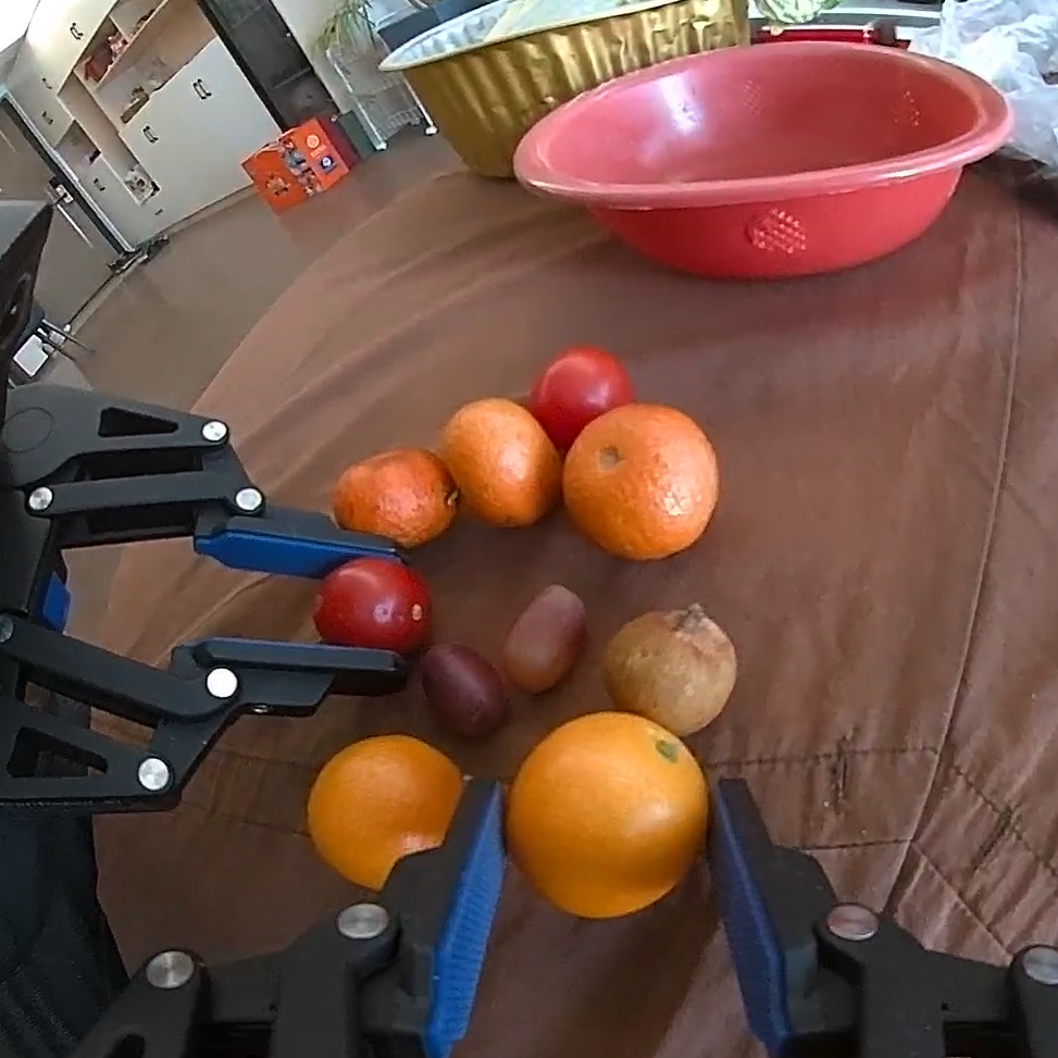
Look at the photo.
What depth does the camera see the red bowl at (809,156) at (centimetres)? Somewhere near 24.7 centimetres.
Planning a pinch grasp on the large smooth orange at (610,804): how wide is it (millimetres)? 37 millimetres
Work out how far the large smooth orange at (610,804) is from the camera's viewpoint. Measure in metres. Depth: 0.109 metres.
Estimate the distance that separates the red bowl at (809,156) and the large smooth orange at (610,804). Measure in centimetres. Roughly 30.4 centimetres in a straight line.
